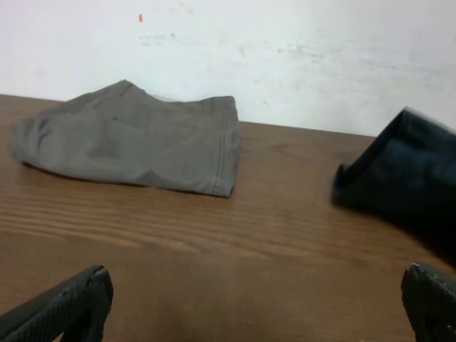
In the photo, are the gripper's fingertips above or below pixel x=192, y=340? Above.
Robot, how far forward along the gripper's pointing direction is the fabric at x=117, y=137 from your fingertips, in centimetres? 33.3 centimetres.
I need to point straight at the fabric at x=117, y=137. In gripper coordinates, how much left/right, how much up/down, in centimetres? Left by 19.5 centimetres and down by 7.3 centimetres.
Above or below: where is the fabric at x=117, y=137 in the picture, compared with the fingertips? Above.
